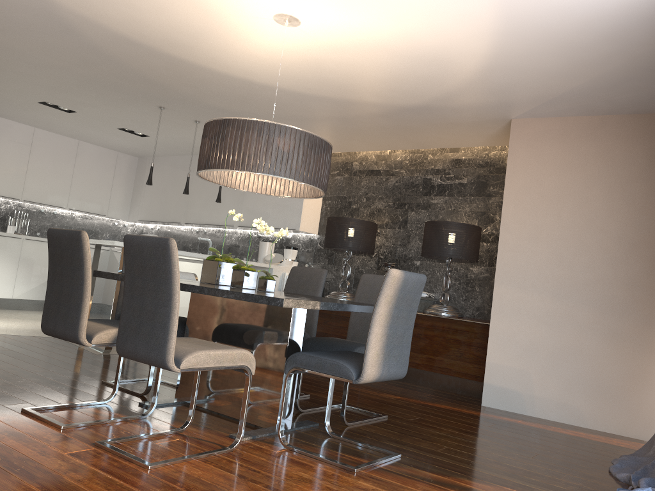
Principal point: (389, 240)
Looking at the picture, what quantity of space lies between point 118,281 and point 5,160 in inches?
154

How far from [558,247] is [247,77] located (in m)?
2.97

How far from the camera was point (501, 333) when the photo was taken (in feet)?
15.6

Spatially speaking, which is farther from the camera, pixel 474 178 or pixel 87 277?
pixel 474 178

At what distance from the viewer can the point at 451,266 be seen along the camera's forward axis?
6166 mm

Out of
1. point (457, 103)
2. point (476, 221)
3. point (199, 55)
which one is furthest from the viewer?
point (476, 221)

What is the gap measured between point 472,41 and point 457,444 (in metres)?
2.51

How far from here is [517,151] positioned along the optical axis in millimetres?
4914

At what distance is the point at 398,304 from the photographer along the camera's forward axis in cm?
281

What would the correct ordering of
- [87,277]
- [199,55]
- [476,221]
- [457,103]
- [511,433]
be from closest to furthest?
1. [87,277]
2. [511,433]
3. [199,55]
4. [457,103]
5. [476,221]

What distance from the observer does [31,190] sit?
25.5 ft

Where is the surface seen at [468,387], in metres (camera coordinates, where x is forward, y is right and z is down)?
(5.16, 0.72, 1.35)

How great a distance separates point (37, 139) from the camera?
7812 mm

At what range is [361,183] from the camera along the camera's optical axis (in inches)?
276

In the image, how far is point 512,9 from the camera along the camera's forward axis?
316 cm

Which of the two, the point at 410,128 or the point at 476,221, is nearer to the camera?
the point at 410,128

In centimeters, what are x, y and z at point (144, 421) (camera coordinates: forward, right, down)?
(302, -132, 98)

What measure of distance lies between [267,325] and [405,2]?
2014 millimetres

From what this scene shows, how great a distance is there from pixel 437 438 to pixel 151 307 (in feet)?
6.20

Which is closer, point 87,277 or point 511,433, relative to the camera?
point 87,277

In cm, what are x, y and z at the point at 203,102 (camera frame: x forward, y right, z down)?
(564, -187, -138)

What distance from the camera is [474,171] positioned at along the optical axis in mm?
6189

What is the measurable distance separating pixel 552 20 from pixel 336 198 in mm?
4354
